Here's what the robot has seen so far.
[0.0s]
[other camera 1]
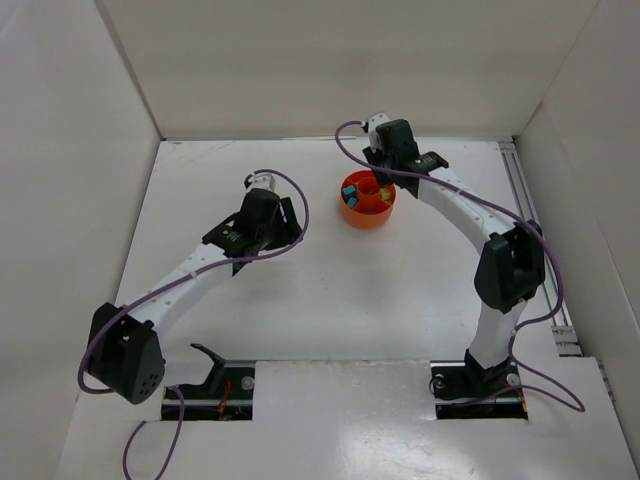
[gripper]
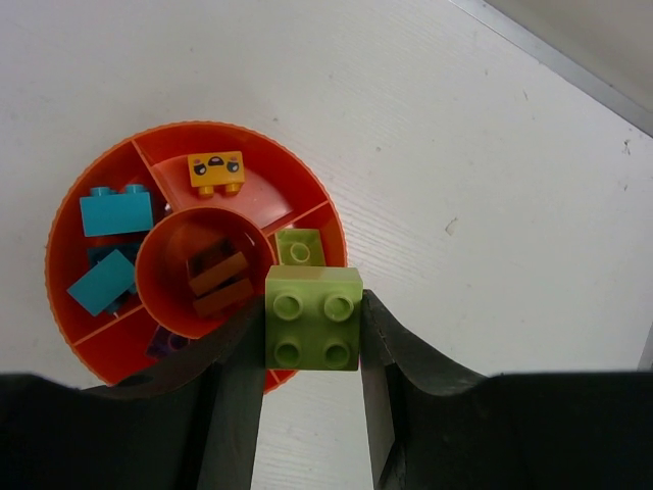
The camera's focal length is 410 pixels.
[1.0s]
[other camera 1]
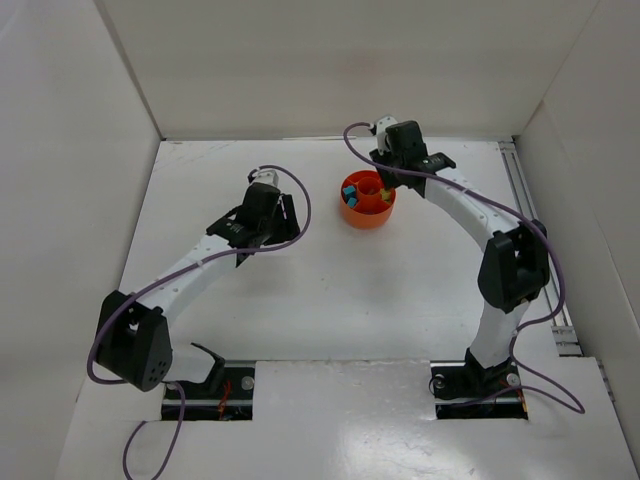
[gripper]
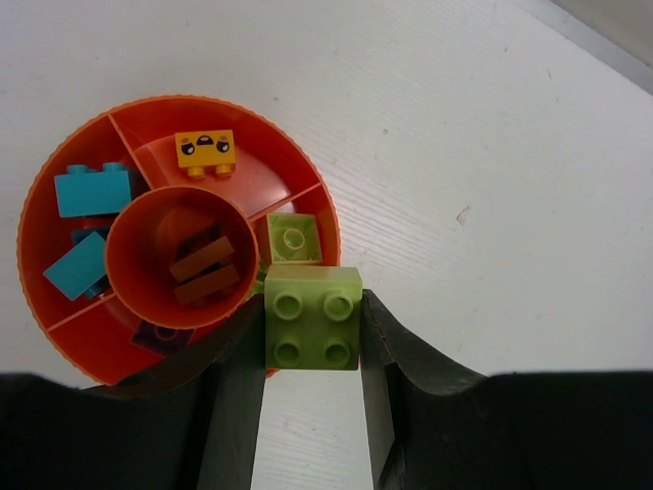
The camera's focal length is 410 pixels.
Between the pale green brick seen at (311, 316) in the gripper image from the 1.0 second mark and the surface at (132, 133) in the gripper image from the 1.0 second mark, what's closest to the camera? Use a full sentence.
Looking at the pale green brick seen at (311, 316) in the gripper image from the 1.0 second mark and the surface at (132, 133) in the gripper image from the 1.0 second mark, what sits nearer the lens is the pale green brick seen at (311, 316) in the gripper image from the 1.0 second mark.
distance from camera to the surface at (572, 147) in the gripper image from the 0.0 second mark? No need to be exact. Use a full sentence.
The camera is separated from the surface at (572, 147) in the gripper image from the 0.0 second mark by 0.39 m.
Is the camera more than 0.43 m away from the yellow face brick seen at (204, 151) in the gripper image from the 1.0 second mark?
No
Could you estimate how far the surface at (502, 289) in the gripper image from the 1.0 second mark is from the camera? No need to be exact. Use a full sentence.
The surface at (502, 289) in the gripper image from the 1.0 second mark appears at a camera distance of 0.34 m.
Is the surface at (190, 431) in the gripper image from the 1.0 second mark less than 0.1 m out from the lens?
Yes
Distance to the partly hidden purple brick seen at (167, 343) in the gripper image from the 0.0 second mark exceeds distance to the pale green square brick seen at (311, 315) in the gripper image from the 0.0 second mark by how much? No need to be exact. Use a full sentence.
The front-to-back separation from the pale green square brick seen at (311, 315) in the gripper image from the 0.0 second mark back to the partly hidden purple brick seen at (167, 343) in the gripper image from the 0.0 second mark is 0.11 m.
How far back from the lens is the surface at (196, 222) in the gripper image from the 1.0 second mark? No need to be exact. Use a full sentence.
Looking through the camera, the surface at (196, 222) in the gripper image from the 1.0 second mark is about 0.26 m away.
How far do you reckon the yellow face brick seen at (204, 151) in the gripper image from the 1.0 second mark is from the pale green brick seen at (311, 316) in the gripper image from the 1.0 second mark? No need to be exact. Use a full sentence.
The direct distance between the yellow face brick seen at (204, 151) in the gripper image from the 1.0 second mark and the pale green brick seen at (311, 316) in the gripper image from the 1.0 second mark works out to 0.14 m.
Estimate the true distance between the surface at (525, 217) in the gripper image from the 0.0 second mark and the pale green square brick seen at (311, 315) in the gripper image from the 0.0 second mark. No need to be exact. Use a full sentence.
As the crow flies, the surface at (525, 217) in the gripper image from the 0.0 second mark to the pale green square brick seen at (311, 315) in the gripper image from the 0.0 second mark is 0.31 m.
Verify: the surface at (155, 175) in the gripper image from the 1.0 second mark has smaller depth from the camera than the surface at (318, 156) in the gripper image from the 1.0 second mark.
Yes
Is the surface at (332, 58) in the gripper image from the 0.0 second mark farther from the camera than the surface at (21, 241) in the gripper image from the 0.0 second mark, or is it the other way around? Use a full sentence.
Of the surface at (332, 58) in the gripper image from the 0.0 second mark and the surface at (21, 241) in the gripper image from the 0.0 second mark, the one with the larger depth is the surface at (332, 58) in the gripper image from the 0.0 second mark.
